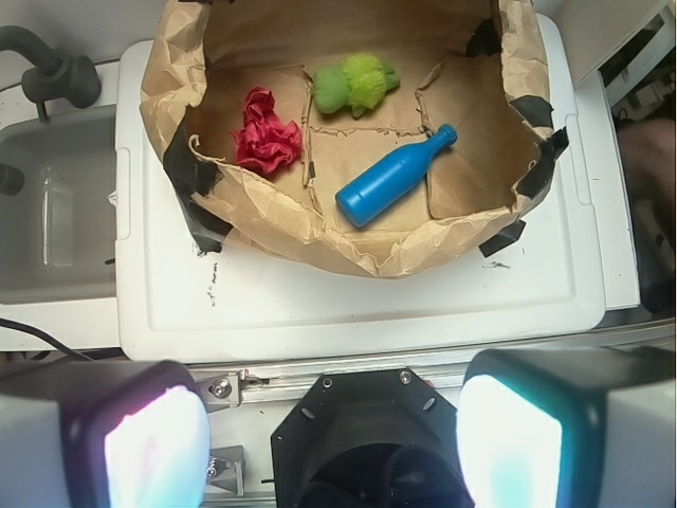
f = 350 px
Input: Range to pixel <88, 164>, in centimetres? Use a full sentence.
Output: Looking through the camera, pixel <88, 164> is about 37.7 cm away.
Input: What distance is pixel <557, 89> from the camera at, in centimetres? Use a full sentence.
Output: The distance from the camera to pixel <557, 89> is 29.9 cm.
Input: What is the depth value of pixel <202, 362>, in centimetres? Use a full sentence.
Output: From the look of it, pixel <202, 362> is 28.8 cm from the camera.
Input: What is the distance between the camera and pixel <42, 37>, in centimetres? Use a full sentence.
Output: From the lens, pixel <42, 37> is about 28.3 cm away.
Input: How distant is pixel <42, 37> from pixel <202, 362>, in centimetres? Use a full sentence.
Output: Measured in 3D, the distance from pixel <202, 362> to pixel <42, 37> is 32.7 cm.
